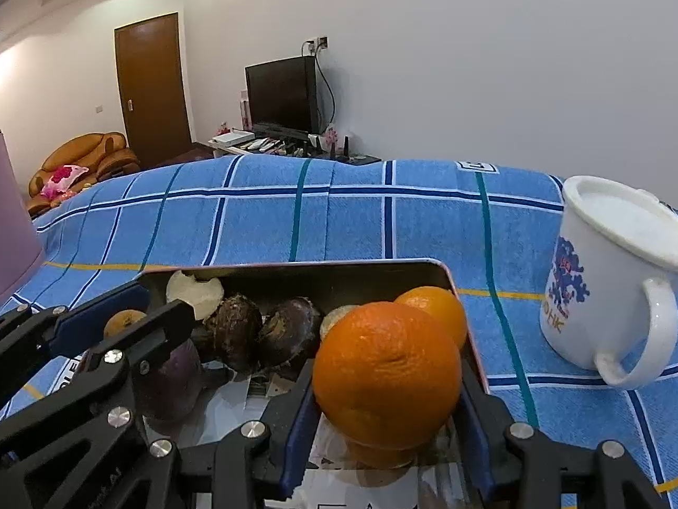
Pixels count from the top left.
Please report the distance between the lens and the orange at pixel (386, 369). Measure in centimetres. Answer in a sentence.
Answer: The z-distance from the camera to the orange at pixel (386, 369) is 8.3 centimetres.
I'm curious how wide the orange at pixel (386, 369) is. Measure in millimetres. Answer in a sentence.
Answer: The orange at pixel (386, 369) measures 43 millimetres across.
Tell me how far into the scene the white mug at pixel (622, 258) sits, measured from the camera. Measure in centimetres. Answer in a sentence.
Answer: From the lens, the white mug at pixel (622, 258) is about 12.1 centimetres away.
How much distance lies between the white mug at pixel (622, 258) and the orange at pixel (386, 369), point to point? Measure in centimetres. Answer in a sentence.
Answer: The vector from the white mug at pixel (622, 258) to the orange at pixel (386, 369) has a length of 12.3 centimetres.
